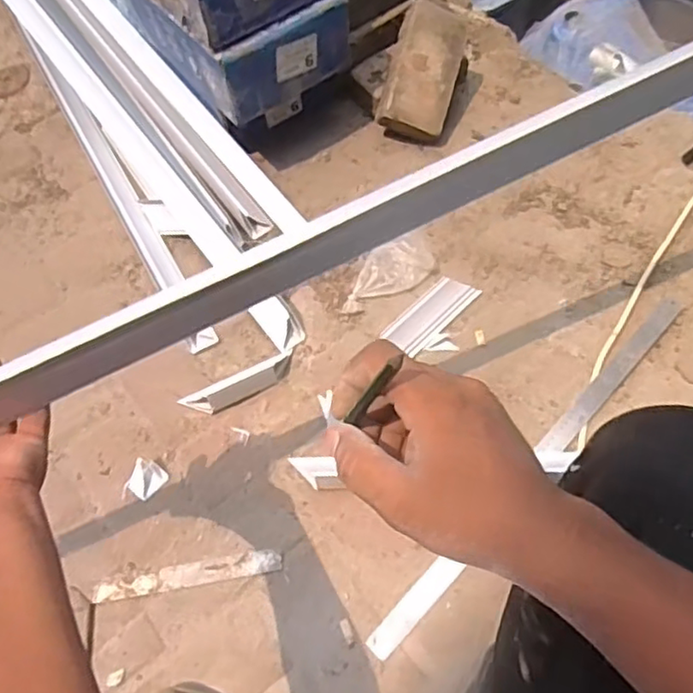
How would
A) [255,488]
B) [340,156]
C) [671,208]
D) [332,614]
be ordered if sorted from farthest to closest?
[340,156]
[671,208]
[255,488]
[332,614]

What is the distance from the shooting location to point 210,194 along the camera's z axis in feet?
3.55

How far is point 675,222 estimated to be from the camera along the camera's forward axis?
1.01 m

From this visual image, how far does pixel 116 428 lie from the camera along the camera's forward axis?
0.89 m

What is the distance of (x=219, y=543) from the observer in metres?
0.80

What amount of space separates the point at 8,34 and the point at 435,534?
157.9cm

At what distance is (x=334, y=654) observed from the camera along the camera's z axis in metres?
0.73

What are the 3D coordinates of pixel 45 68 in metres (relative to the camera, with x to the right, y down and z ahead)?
(-0.597, -0.554, 1.300)

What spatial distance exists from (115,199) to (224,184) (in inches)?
7.64

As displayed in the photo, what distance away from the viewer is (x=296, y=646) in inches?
29.12

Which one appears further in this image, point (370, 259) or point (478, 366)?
point (370, 259)

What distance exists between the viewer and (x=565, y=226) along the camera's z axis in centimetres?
103.6

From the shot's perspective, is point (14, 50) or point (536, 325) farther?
point (14, 50)

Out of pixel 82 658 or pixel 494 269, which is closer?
pixel 82 658

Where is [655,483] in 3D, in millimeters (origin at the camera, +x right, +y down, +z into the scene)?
(175, 77, 367)

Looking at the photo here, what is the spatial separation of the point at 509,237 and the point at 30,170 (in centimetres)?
86.7

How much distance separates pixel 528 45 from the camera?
1.95m

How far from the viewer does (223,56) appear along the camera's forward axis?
0.95 meters

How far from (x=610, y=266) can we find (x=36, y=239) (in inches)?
36.92

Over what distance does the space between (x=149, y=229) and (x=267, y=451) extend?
45.3cm

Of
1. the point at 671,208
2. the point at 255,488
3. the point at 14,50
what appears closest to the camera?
the point at 255,488

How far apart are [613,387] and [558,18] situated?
4.894 feet

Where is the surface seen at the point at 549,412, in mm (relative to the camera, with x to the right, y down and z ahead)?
(269, 87, 859)
